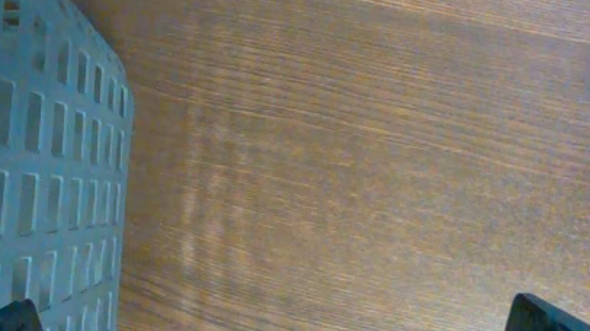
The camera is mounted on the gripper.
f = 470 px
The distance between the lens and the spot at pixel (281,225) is 0.362 meters.
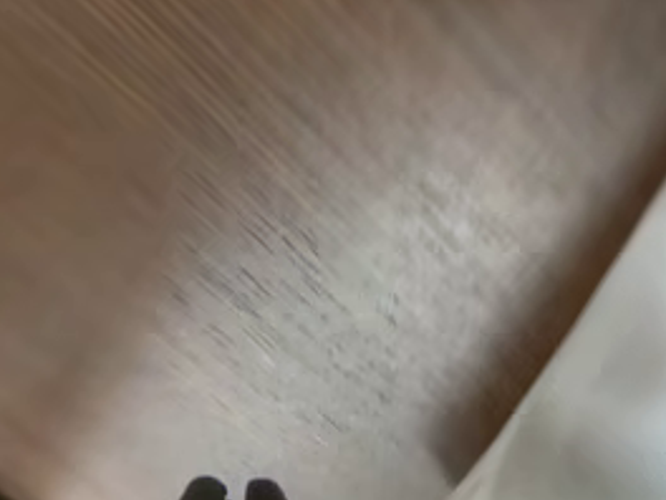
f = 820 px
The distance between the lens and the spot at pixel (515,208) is 0.117 meters.
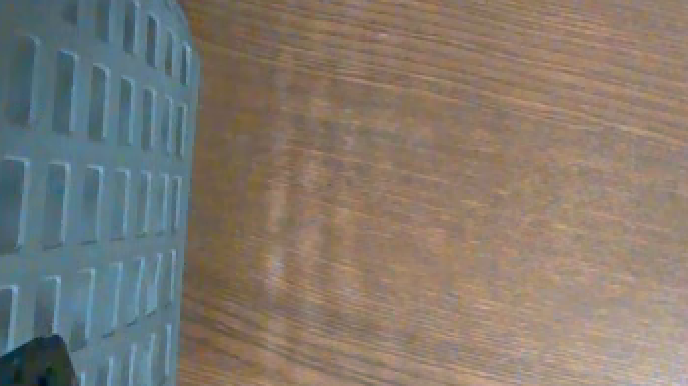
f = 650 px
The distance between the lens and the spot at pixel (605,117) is 0.344 meters.
